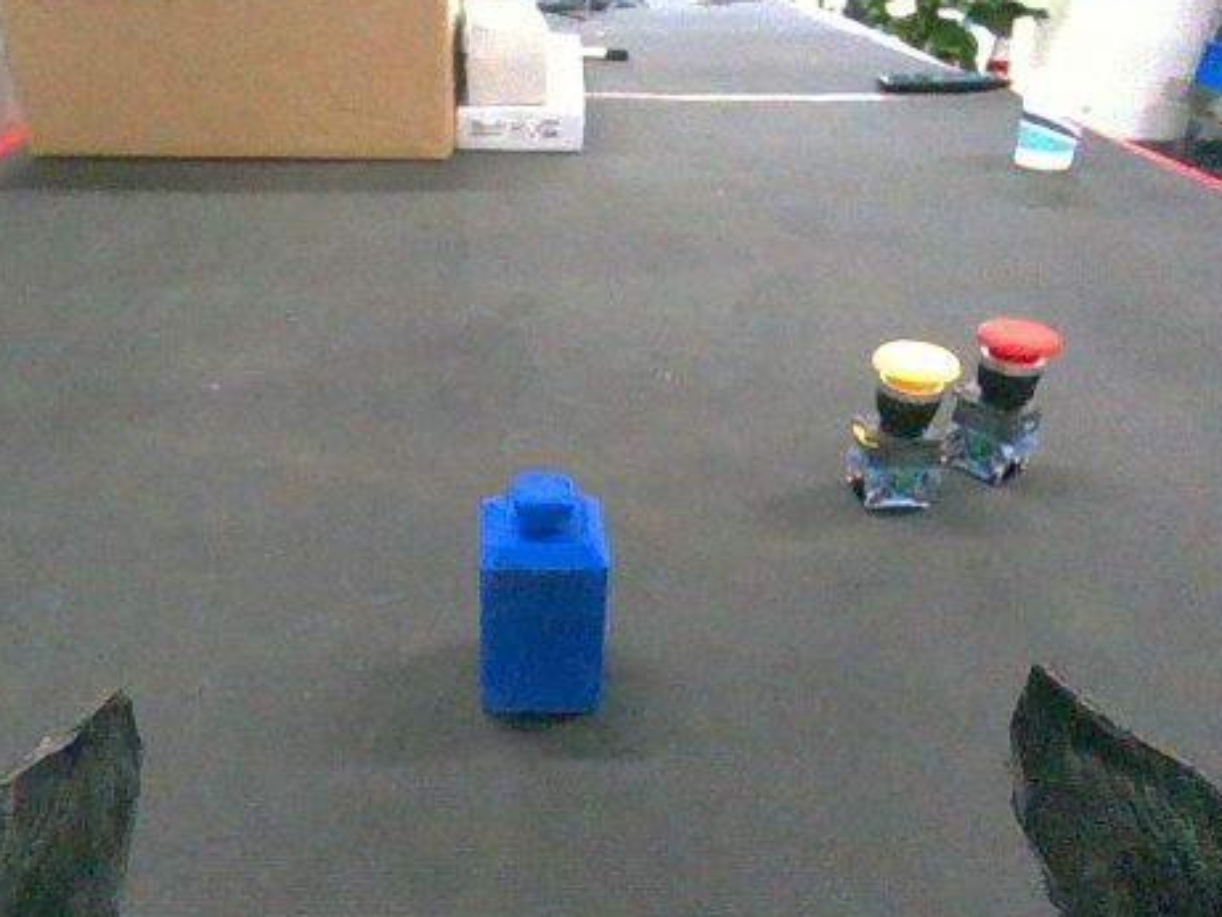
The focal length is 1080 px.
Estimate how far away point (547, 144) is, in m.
1.165
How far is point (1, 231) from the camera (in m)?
0.933
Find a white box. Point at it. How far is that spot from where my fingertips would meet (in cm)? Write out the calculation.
Where the fingertips would meet: pixel (574, 741), depth ~ 10.0 cm
White box: pixel (504, 30), depth ~ 112.3 cm
Ahead = object depth - fingertip depth = 112.3 - 10.0 = 102.3 cm
Right of the fingertips ~ 1.6 cm
Down from the fingertips ~ -51.6 cm
Distance = sqrt(ahead**2 + right**2 + down**2) = sqrt(102.3**2 + 1.6**2 + (-51.6)**2) = 114.6 cm
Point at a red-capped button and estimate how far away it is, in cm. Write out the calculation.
Pixel: (1013, 340)
Edge pixels: (979, 340), (1061, 340)
Size in pixels = 1061 - 979 = 82 px
Physical size ~ 4.1 cm
Distance from the camera = focal length * physical size / size in pixels = 1080 * 4.1 / 82 = 54.0 cm
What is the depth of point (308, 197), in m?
1.016
